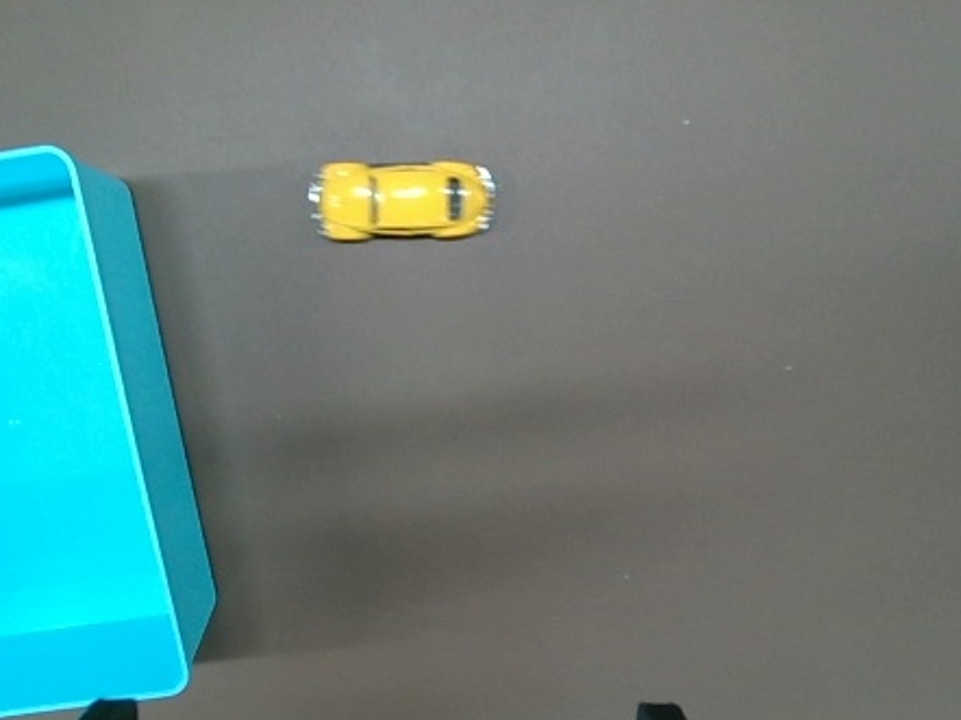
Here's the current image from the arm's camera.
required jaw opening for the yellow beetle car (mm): 44
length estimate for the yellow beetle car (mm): 115
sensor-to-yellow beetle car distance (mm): 530
